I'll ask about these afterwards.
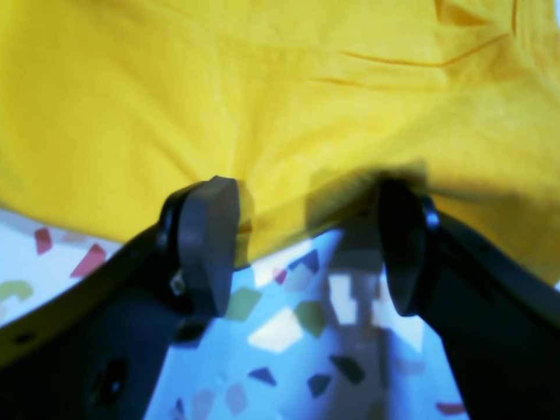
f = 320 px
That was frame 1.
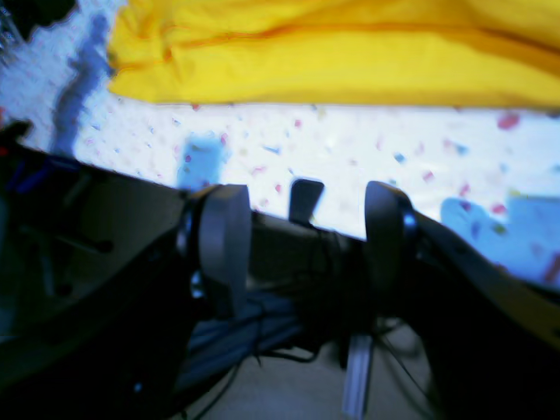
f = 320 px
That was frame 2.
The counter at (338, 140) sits 28.5 centimeters from the camera.
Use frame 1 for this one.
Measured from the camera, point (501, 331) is 6.0 centimeters away.
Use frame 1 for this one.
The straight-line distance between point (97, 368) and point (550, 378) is 8.1 centimeters.
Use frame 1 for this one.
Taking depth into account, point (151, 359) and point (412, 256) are 7.2 centimeters apart.
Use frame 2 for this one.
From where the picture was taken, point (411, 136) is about 25.1 centimeters away.
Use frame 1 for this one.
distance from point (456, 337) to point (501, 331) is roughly 1.5 centimeters
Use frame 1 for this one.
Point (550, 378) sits 5.0 centimeters from the camera.
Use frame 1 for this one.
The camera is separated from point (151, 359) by 8.0 centimeters.
